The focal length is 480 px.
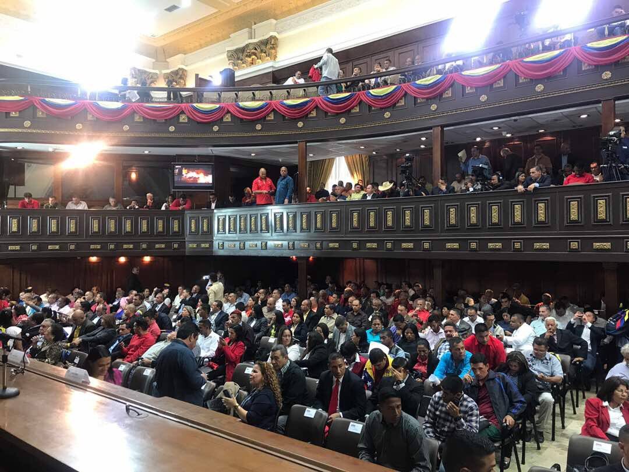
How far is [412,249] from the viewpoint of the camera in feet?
35.5

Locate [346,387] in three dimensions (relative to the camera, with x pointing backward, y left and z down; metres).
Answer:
(-4.85, -0.32, 1.54)

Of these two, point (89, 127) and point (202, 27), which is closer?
point (89, 127)

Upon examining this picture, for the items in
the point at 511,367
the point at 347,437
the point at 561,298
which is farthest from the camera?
the point at 561,298

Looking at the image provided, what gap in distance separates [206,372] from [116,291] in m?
10.4

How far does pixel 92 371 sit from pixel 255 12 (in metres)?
16.7

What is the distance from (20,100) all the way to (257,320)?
1006 cm

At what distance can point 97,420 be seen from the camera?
2.77 metres

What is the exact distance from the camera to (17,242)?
13.4 m

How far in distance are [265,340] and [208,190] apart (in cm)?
1043

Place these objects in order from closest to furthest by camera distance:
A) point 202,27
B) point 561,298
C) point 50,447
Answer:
1. point 50,447
2. point 561,298
3. point 202,27

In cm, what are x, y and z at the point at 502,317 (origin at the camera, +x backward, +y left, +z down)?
(-900, -353, 153)

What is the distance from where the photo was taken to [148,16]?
1944cm

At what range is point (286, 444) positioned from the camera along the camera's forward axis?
2.51 metres

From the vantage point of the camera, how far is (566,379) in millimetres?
6316

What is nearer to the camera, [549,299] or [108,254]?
[549,299]

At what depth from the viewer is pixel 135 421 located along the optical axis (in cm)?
276

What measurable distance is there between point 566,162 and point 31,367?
12.8 meters

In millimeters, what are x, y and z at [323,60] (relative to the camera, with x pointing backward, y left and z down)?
(-14328, -270, -5236)

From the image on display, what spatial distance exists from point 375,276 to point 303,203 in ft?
13.2

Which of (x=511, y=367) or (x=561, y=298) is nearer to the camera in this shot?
(x=511, y=367)

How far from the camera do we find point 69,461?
2229 millimetres

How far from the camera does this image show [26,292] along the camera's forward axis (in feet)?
40.5
